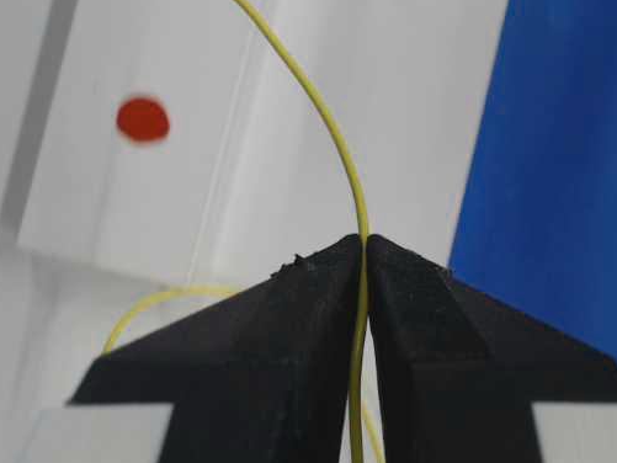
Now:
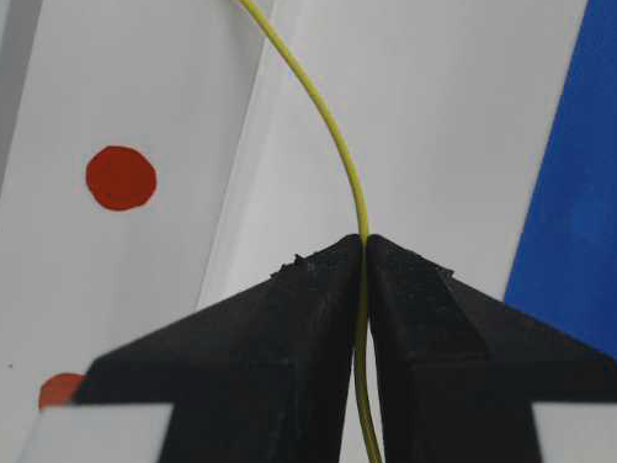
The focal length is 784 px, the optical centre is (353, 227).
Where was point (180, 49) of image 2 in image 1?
out of view
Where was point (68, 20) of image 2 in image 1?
out of view
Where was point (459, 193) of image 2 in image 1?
out of view
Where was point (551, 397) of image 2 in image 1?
on the gripper
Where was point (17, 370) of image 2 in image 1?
[99, 94]
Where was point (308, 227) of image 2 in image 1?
[330, 7]
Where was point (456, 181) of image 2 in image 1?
out of view
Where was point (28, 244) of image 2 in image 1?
out of view
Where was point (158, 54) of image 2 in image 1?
out of view
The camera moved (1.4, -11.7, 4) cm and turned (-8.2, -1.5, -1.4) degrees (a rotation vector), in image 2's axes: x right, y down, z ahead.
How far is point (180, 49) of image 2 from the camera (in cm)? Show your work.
In image 1: out of view, so can't triangulate
Estimated depth ≈ 19.4 cm
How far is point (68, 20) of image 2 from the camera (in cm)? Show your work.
In image 1: out of view, so can't triangulate
Estimated depth ≈ 19.0 cm
